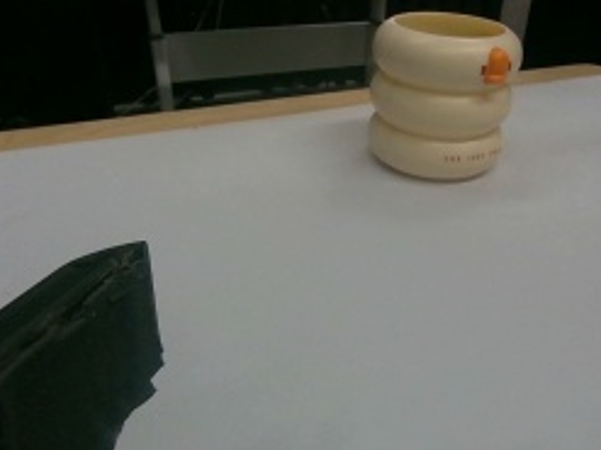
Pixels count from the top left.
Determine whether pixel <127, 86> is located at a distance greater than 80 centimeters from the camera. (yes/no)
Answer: yes
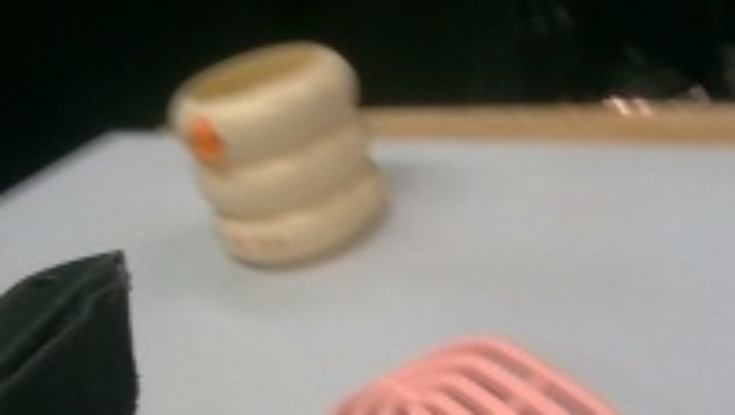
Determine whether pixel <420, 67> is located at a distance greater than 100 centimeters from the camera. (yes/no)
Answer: yes
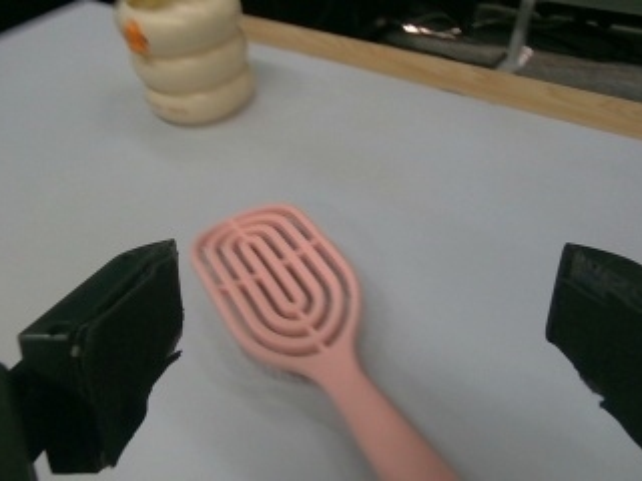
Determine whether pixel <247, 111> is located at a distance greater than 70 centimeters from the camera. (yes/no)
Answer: no
